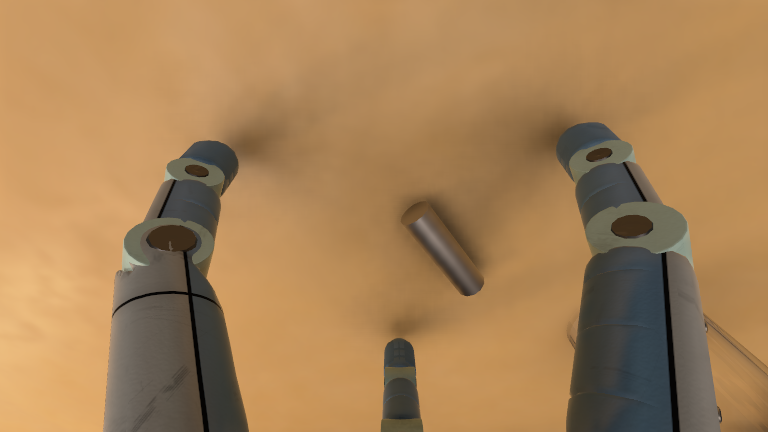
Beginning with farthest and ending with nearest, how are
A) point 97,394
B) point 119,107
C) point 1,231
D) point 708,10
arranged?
point 97,394
point 1,231
point 119,107
point 708,10

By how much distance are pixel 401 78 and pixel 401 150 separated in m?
0.029

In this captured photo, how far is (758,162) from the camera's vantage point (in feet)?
0.421

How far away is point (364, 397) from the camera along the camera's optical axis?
23.4 centimetres

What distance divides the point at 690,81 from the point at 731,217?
0.081 metres

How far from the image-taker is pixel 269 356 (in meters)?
0.208

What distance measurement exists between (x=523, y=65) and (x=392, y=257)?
10.7 cm

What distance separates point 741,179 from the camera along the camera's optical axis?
13.3cm

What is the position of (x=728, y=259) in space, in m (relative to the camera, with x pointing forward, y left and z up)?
(0.156, -0.188, -0.024)

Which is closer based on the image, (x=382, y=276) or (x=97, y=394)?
(x=382, y=276)

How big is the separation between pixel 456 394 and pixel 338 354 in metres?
0.103

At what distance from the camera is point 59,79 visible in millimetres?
117

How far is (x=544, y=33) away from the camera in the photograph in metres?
0.105

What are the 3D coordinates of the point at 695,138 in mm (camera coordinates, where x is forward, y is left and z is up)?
(124, -135, 33)

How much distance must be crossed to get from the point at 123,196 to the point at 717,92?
0.268m

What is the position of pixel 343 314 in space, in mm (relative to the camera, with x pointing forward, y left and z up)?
(184, 26, -63)

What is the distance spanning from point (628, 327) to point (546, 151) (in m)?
0.096

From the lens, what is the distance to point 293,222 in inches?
5.88

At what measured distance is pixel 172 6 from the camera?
10.3 centimetres

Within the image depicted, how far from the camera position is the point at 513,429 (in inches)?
10.09

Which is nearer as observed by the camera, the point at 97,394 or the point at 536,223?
the point at 536,223

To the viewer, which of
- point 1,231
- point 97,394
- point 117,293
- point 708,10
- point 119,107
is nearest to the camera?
point 117,293

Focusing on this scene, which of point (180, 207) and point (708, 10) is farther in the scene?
point (708, 10)
